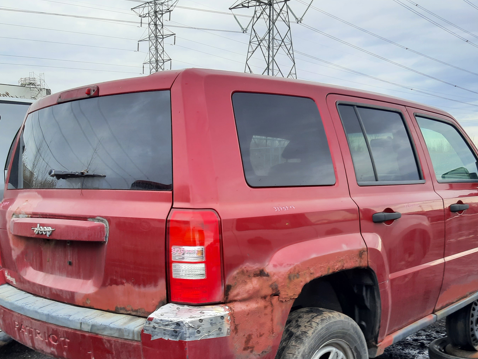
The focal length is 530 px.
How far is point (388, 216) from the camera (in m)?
2.622
